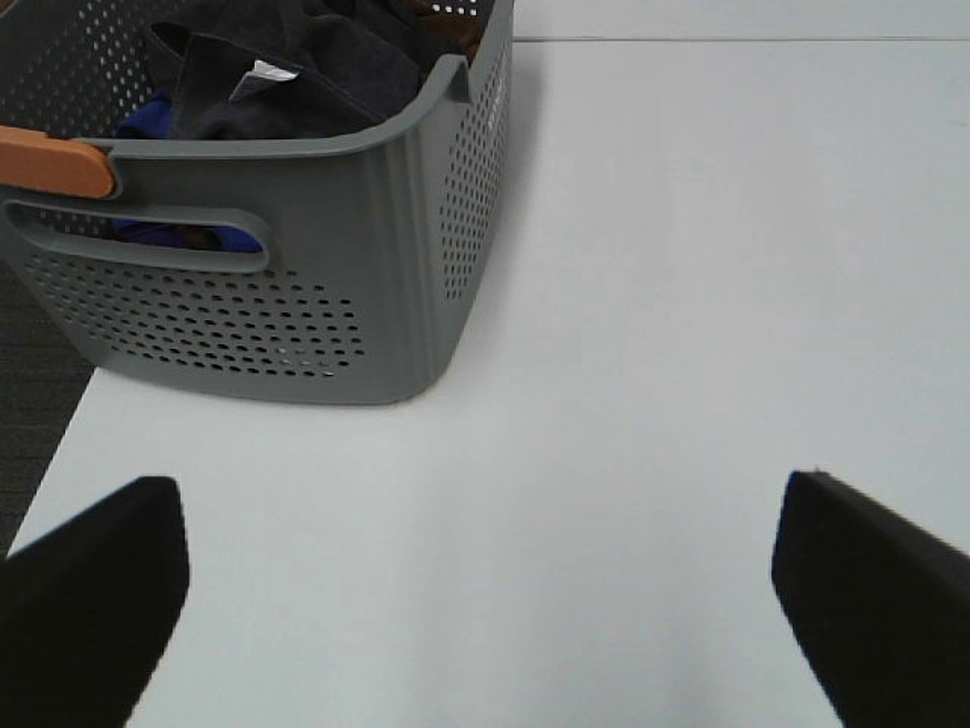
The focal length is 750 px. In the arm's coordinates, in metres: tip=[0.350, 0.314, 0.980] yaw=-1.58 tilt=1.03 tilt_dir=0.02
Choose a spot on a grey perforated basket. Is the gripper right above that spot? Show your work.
Grey perforated basket: pixel (381, 228)
Where the gripper would land: below the image
Offset right in the image ≈ -0.047 m
Offset up in the image ≈ 0.189 m
Image right, in the arm's axes = (cos(yaw), sin(yaw)) = (cos(-1.58), sin(-1.58)) = (-0.009, -1.000)
Image up, in the arm's axes = (-sin(yaw), cos(yaw)) = (1.000, -0.009)
Move = offset right × image right + offset up × image up = -0.047 × (-0.009, -1.000) + 0.189 × (1.000, -0.009) = (0.189, 0.045) m
New position = tip + move = (0.350, 0.314) + (0.189, 0.045) = (0.539, 0.359) m
Distance to move = √(0.189² + 0.045²) = 0.194 m
Lined up (within 0.02 m)? 0.194 ≥ 0.02, so no
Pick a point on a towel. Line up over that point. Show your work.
Towel: pixel (311, 69)
Where the gripper would land: below the image
Offset right in the image ≈ -0.112 m
Offset up in the image ≈ 0.380 m
Image right, in the arm's axes = (cos(yaw), sin(yaw)) = (cos(-1.58), sin(-1.58)) = (-0.009, -1.000)
Image up, in the arm's axes = (-sin(yaw), cos(yaw)) = (1.000, -0.009)
Move = offset right × image right + offset up × image up = -0.112 × (-0.009, -1.000) + 0.380 × (1.000, -0.009) = (0.381, 0.109) m
New position = tip + move = (0.350, 0.314) + (0.381, 0.109) = (0.731, 0.423) m
Distance to move = √(0.381² + 0.109²) = 0.396 m
Lined up before moving (within 0.02 m)? 0.396 ≥ 0.02, so no
